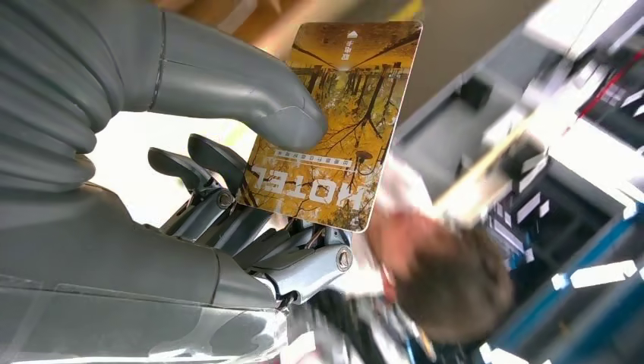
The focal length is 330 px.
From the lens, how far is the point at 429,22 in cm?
35.5
